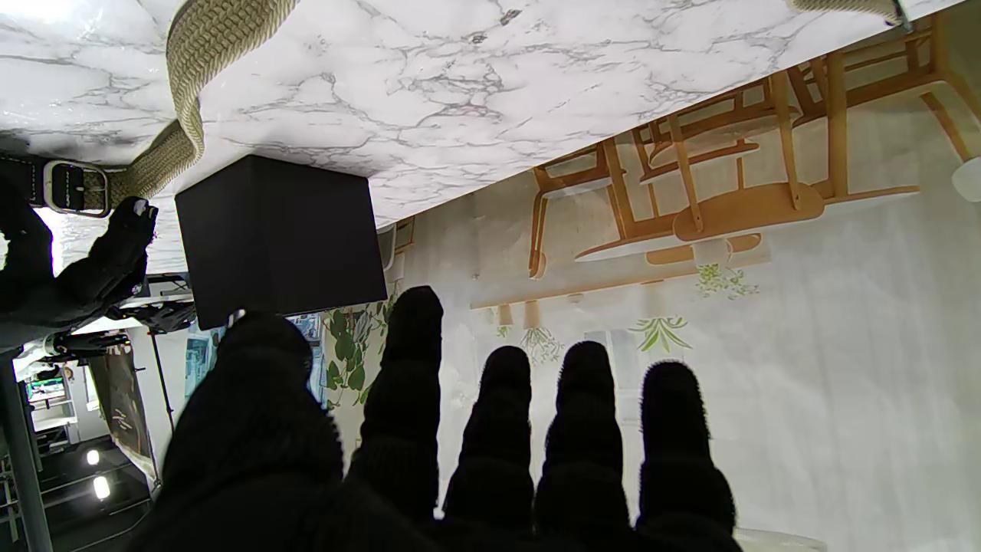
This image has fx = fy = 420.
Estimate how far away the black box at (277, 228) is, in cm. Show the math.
True size ≈ 14.6 cm
Edge pixels: (265, 158), (292, 314)
Size in the image = √((292 - 265)² + (314 - 158)²) = 158 px
Distance from the camera = focal length × true size / size in the image = 420 × 14.6 / 158 = 38.8 cm
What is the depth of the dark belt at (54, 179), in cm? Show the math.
True size ≈ 3.6 cm
Edge pixels: (51, 208), (57, 159)
Size in the image = √((57 - 51)² + (208 - 159)²) = 49 px
Distance from the camera = focal length × true size / size in the image = 420 × 3.6 / 49 = 30.9 cm
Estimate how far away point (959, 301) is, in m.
0.466
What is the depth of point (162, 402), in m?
3.598
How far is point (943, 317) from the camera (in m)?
0.471
